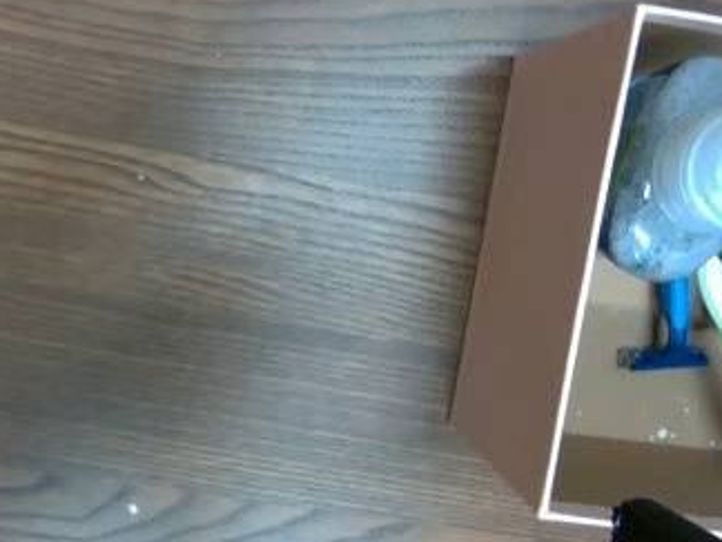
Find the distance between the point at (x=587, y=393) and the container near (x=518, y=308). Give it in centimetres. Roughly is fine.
10 centimetres

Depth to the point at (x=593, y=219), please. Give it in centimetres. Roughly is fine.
26 centimetres

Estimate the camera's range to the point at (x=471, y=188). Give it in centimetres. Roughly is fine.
36 centimetres

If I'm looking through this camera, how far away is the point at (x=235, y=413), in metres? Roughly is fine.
0.35 metres

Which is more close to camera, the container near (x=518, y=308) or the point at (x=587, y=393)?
The container near (x=518, y=308)

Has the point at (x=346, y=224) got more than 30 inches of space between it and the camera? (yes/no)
No

